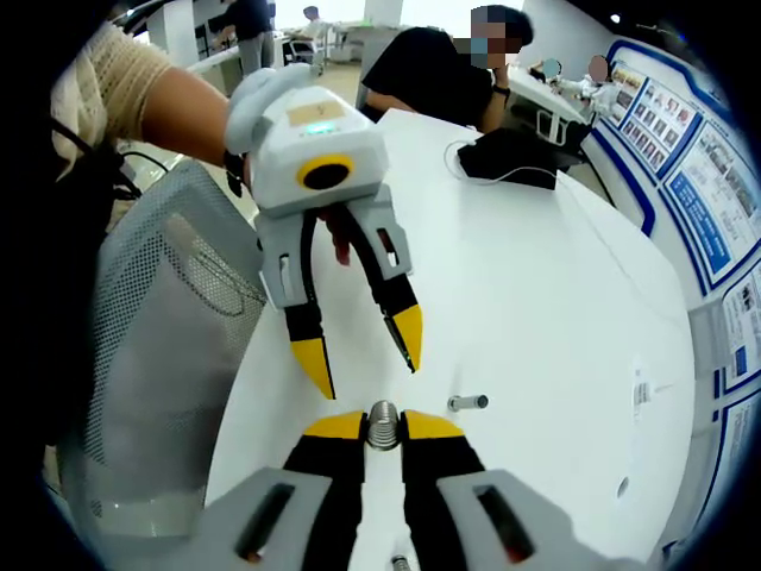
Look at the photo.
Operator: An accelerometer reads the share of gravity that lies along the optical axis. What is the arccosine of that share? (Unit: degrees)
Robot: 28 degrees
